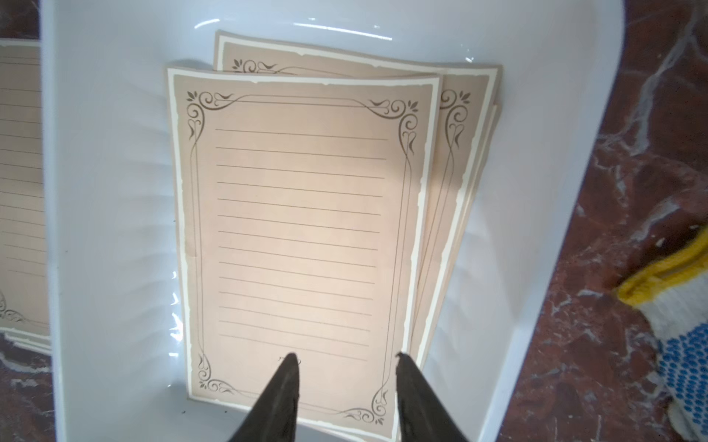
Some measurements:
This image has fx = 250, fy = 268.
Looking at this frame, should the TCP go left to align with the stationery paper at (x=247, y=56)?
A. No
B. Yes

B

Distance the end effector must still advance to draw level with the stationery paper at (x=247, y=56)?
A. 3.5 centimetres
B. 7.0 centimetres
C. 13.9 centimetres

C

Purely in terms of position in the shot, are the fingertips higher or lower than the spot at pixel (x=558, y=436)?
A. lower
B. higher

B

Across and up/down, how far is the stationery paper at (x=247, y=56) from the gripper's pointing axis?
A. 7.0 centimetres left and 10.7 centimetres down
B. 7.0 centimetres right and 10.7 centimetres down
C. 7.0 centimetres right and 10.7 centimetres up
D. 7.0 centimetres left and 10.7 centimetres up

D

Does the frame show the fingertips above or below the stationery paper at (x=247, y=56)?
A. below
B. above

A

